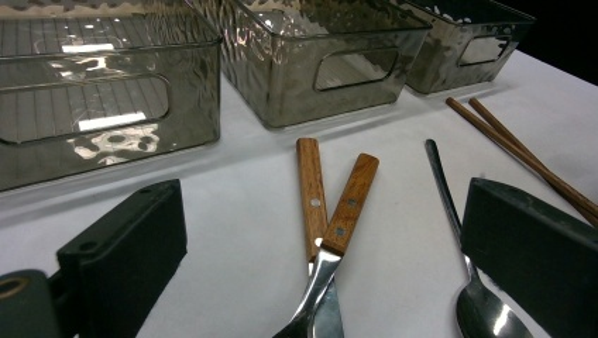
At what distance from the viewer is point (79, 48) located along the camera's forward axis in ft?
0.949

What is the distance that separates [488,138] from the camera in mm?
292

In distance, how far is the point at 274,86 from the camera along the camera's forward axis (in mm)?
220

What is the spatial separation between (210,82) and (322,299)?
14.0 cm

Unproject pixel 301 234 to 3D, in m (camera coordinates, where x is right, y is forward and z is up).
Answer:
(0.001, 0.181, -0.038)

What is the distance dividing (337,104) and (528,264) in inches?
8.30

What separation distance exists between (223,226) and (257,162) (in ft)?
0.191

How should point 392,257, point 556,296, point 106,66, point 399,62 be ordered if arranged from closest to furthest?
point 556,296 < point 106,66 < point 392,257 < point 399,62

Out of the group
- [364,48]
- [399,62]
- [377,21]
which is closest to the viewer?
[364,48]

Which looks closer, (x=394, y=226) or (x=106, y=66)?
(x=106, y=66)

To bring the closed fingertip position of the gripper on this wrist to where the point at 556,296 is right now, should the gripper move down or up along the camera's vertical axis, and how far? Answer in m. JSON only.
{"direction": "down", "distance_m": 0.018}

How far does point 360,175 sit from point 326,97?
7.8 centimetres

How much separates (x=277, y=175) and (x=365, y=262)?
3.23 inches

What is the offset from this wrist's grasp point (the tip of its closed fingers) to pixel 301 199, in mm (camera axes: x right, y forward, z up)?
(-8, 86, -12)

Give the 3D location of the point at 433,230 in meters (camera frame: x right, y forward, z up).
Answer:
(0.088, 0.199, -0.040)

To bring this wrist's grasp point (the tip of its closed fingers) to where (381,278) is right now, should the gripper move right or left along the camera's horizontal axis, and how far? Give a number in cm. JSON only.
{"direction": "right", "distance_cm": 3.6}

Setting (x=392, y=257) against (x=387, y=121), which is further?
(x=387, y=121)

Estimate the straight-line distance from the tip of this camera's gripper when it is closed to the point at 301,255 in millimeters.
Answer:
70

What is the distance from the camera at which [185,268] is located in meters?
0.155

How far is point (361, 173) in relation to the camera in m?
0.207

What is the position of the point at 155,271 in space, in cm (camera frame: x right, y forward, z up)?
(-3.3, 7.1, -2.4)

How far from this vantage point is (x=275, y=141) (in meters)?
0.238

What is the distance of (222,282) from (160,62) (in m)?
0.120

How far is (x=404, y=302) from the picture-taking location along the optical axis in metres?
0.160

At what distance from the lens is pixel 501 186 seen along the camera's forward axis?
0.078 metres

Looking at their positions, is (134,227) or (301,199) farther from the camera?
(301,199)

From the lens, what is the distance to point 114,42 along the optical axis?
0.308 metres
